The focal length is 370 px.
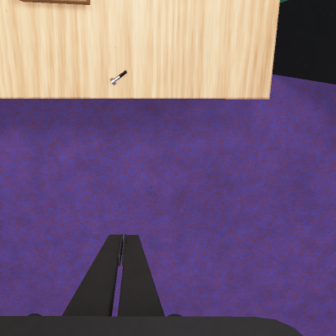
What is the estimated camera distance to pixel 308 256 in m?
1.415

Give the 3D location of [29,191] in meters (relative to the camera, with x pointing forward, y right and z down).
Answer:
(1.260, -0.479, 0.083)

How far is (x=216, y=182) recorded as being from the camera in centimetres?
130.1

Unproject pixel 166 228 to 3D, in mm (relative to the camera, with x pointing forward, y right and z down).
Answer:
(1339, -5, 219)

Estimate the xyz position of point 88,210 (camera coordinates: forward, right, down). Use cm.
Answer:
(129.6, -28.2, 15.0)

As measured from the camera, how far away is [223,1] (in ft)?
1.396

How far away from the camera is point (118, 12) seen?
42.0 centimetres

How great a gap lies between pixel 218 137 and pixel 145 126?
24.6 centimetres

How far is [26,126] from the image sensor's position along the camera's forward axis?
119.4 cm

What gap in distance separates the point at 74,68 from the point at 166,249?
1026 millimetres

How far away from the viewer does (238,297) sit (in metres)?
1.448

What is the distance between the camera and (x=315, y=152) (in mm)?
1295

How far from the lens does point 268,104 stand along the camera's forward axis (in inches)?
48.59

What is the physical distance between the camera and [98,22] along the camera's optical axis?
0.421 metres
